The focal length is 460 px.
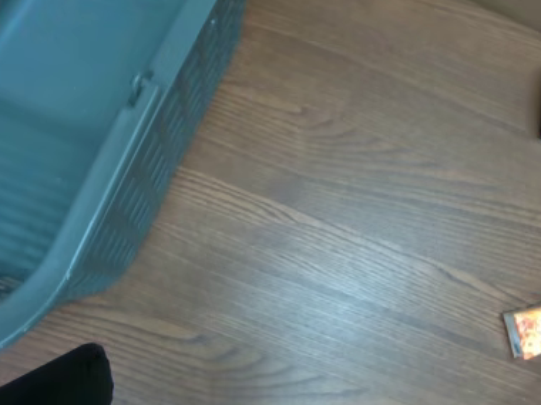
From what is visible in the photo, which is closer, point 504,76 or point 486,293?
point 486,293

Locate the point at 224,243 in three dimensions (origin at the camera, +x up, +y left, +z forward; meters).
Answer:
(-0.045, 0.048, 0.518)

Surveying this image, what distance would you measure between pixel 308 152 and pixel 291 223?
88 millimetres

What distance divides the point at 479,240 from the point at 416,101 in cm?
19.3

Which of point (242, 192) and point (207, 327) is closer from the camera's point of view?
point (207, 327)

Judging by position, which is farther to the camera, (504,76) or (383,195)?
(504,76)

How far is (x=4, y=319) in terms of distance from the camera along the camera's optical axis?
0.223 metres

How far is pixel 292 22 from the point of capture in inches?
23.20

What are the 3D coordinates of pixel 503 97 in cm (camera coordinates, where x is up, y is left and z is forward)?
(14.2, -31.2, 58.1)

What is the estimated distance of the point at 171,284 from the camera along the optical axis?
50.6 centimetres

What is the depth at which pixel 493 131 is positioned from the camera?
0.569 m

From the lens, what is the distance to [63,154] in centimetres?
51.1

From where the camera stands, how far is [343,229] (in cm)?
52.8

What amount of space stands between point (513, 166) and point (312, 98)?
27.3 cm

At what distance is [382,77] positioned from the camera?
57.8 centimetres

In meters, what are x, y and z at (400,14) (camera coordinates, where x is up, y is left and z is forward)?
(0.253, -0.175, 0.602)

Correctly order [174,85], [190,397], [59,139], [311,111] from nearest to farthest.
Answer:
[174,85], [190,397], [59,139], [311,111]

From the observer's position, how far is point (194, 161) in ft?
1.770

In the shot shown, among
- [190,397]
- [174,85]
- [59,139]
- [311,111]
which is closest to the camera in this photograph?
[174,85]

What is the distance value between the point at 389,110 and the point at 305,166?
0.437ft

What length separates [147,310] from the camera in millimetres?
499

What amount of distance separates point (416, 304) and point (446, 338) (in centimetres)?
5.2

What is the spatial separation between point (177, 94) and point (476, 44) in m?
0.479
